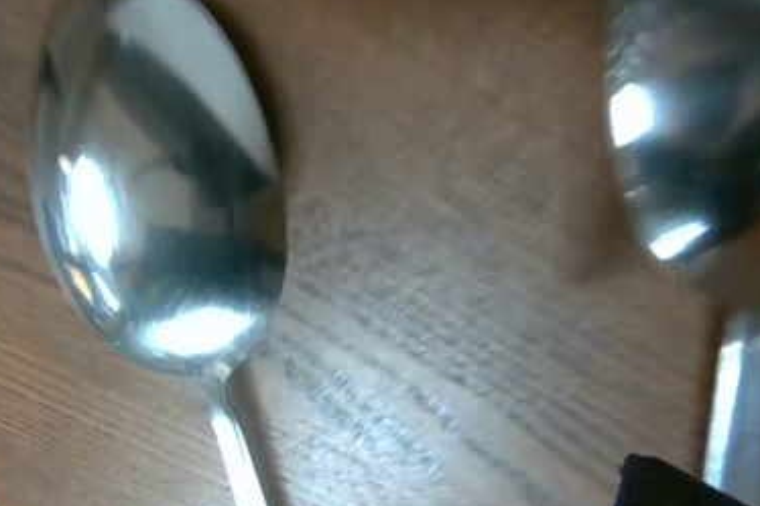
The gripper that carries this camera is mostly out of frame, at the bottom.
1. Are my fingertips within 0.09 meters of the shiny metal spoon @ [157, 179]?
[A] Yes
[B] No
A
